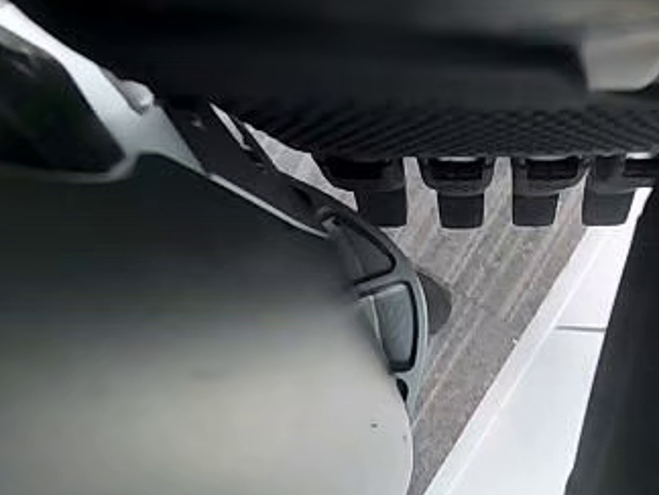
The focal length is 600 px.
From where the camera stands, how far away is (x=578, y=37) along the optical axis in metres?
0.054

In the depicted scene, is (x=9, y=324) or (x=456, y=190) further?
(x=456, y=190)

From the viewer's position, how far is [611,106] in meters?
0.061

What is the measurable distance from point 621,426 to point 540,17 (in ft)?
0.136

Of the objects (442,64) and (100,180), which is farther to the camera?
(100,180)

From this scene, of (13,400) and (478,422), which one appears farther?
(478,422)

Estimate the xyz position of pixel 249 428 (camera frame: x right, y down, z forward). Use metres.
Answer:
(-0.014, 0.032, 0.109)

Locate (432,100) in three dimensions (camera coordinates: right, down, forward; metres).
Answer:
(0.011, -0.016, 0.067)

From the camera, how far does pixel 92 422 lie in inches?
3.59

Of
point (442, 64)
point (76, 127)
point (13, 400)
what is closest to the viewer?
point (442, 64)

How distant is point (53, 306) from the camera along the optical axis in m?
0.094

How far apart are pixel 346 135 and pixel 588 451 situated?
0.050 m

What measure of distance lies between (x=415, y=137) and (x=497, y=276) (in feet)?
2.033

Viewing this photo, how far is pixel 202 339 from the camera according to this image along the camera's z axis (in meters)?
0.109

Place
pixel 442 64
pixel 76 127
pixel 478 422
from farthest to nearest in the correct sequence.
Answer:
pixel 478 422 → pixel 76 127 → pixel 442 64

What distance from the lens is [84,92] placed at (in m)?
0.143

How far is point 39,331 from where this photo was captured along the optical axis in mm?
91

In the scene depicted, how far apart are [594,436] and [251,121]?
0.182 ft

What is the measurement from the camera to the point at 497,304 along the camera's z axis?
0.668 metres

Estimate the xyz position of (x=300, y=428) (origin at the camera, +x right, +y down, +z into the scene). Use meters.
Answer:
(-0.006, 0.035, 0.119)

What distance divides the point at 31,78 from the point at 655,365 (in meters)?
0.115

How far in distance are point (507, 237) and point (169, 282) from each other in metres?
0.609

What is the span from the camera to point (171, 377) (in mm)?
102
